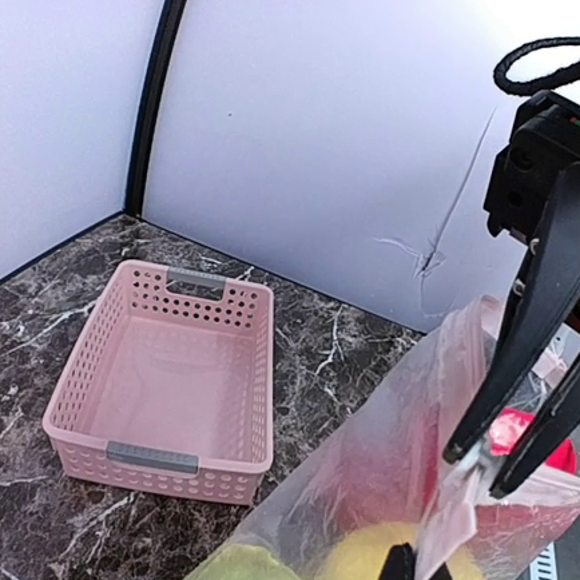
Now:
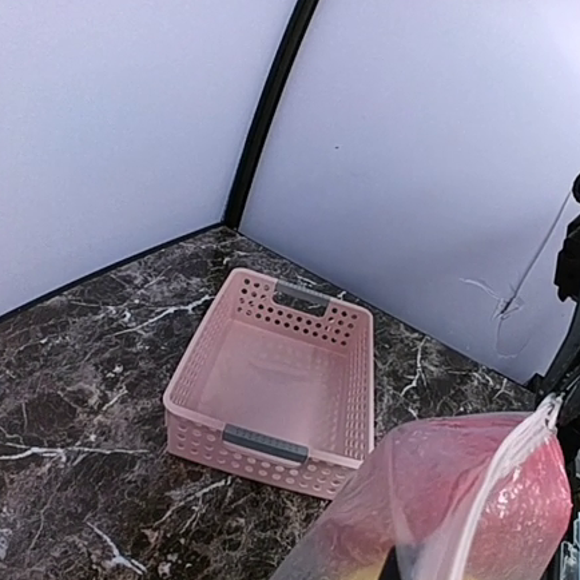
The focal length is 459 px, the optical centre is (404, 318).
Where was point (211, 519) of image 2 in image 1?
[117, 543]
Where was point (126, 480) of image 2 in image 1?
[27, 512]
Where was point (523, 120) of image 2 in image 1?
[425, 62]
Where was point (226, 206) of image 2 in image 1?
[125, 193]
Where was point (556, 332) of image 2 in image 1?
[482, 287]
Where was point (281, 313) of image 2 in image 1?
[177, 302]
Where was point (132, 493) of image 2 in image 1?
[35, 526]
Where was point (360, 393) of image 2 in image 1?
[260, 382]
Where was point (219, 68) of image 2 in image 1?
[95, 48]
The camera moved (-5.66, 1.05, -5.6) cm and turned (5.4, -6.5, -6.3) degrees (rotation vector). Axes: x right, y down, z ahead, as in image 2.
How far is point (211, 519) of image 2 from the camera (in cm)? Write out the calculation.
Same point in image 1: (117, 543)
Lens distortion: too large to triangulate
Depth by eye ~ 38.3 cm
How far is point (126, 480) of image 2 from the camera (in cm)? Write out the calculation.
Same point in image 1: (27, 512)
Lens distortion: too large to triangulate
Depth by eye ~ 36.9 cm
